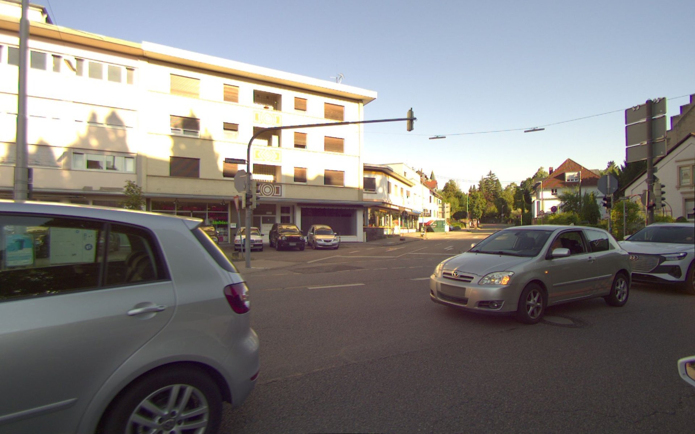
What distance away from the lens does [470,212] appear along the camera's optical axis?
76.9m

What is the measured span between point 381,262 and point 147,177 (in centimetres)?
1829

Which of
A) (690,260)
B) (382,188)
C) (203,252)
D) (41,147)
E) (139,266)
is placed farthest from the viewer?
(382,188)

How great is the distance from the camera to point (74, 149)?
2267 centimetres

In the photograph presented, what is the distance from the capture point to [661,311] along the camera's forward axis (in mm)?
6008

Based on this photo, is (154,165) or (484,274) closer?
(484,274)

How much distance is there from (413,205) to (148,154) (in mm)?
38469

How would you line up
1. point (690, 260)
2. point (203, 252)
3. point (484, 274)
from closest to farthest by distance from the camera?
point (203, 252) < point (484, 274) < point (690, 260)

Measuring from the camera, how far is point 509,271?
17.2 feet

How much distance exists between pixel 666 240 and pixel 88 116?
28553mm

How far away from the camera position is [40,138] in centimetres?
2115

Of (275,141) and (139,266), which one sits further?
(275,141)

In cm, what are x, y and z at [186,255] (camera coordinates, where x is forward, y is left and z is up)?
(228, 105, -22)

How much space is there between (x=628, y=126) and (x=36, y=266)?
21634 millimetres

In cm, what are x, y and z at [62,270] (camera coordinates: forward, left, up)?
(292, 236, -40)

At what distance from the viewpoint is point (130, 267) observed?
9.82 feet

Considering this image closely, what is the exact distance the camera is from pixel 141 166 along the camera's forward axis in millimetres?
23564

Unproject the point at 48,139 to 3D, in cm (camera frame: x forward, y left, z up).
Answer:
(2134, 1806, 462)

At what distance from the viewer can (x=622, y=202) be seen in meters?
28.9

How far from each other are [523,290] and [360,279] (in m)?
4.84

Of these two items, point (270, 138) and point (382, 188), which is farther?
point (382, 188)

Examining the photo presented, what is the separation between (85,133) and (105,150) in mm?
1366

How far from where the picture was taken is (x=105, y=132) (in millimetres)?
22725
